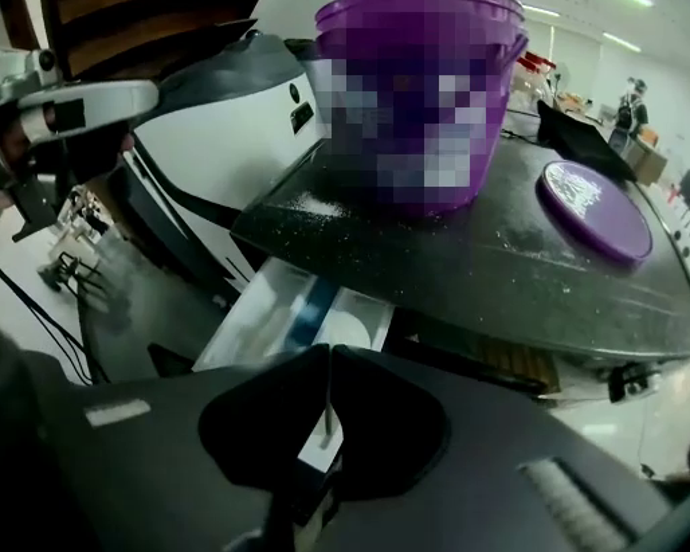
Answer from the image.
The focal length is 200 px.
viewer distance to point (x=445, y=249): 0.149 m
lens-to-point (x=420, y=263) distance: 0.147 m
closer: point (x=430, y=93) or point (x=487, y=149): Point (x=430, y=93)
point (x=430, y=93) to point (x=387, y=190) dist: 0.089 m
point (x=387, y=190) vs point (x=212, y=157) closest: Point (x=387, y=190)
